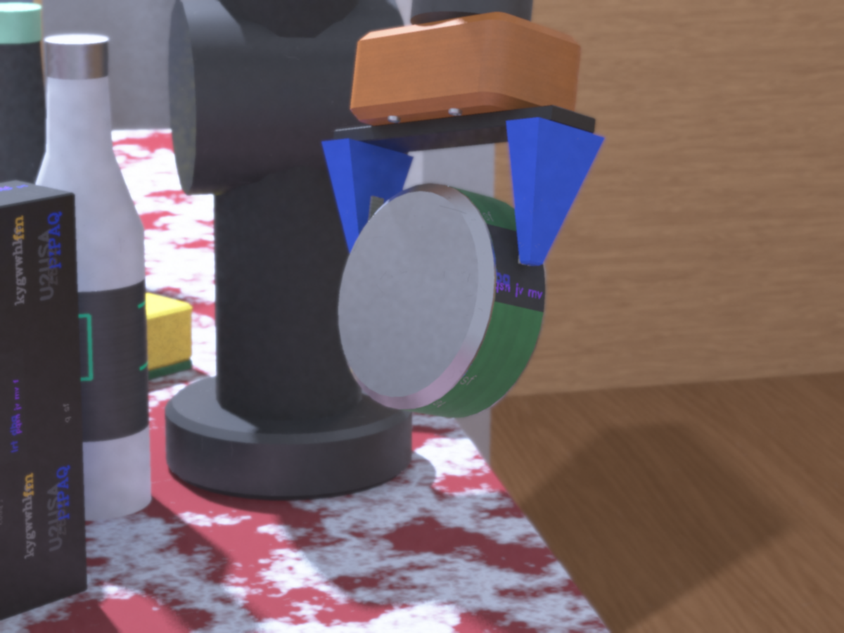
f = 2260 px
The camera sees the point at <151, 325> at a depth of 1.33 m.
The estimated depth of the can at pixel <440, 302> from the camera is 0.82 m.
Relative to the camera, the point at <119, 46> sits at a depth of 3.96 m.
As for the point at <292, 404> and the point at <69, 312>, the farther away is the point at <292, 404>.
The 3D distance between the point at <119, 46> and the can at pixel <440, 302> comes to 3.22 m.
